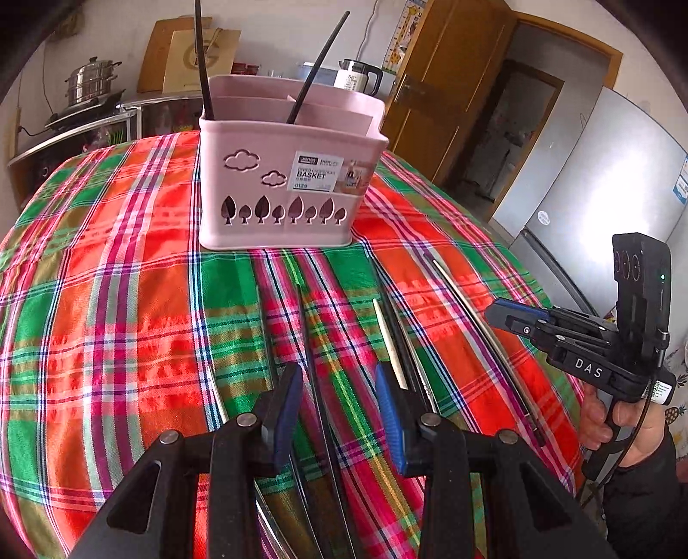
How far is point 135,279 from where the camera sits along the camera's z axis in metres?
0.156

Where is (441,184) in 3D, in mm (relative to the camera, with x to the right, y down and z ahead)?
(774, -897, 1789)

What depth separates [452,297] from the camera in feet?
0.818

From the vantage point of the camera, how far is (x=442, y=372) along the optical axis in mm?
188

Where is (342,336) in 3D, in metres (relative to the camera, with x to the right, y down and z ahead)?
(0.001, 0.025, 0.184)

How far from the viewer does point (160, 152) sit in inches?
11.71

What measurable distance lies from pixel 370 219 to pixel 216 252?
0.574 ft

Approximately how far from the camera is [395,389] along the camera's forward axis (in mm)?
97

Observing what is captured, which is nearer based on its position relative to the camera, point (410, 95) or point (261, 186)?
point (261, 186)

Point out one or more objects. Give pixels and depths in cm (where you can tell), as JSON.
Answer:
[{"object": "plaid tablecloth", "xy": [107, 301]}, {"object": "pink basket", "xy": [280, 181], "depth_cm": 18.2}, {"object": "black chopstick", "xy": [311, 352], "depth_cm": 16.6}]

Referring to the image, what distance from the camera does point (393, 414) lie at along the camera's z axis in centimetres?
8.5

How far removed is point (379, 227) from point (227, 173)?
177mm

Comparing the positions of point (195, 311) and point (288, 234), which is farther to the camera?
point (288, 234)

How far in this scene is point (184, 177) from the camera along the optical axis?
260 mm

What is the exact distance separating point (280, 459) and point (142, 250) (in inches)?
8.07

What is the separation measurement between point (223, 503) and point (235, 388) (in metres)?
0.101

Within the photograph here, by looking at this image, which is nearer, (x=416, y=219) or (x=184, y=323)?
(x=184, y=323)

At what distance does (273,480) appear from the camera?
11.1 cm
